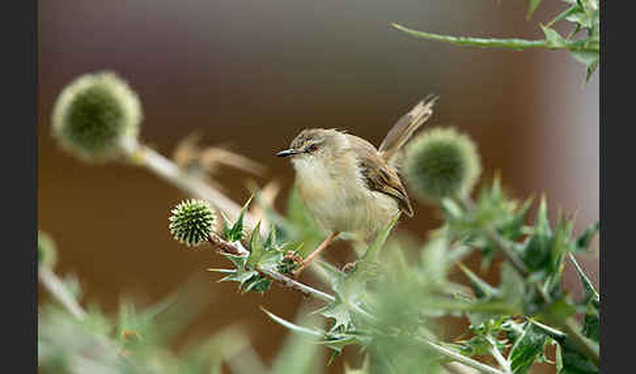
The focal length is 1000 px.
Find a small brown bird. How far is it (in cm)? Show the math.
Location: (353, 177)
Opposite edges: (296, 271), (436, 100)
Size in pixels = sqrt((436 - 296)**2 + (271 - 100)**2) = 221 px
Real size ~ 9.2 cm
Depth = focal length * real size / size in pixels = 1000 * 9.2 / 221 = 41.6 cm
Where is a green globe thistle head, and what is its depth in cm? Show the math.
Location: (96, 117)
Opposite edges: (62, 147), (130, 88)
Size in pixels = sqrt((130 - 62)**2 + (147 - 88)**2) = 90 px
Real size ~ 4.4 cm
Depth = focal length * real size / size in pixels = 1000 * 4.4 / 90 = 48.9 cm
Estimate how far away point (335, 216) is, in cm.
40.5
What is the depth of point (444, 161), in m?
0.314
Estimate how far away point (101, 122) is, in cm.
49.2
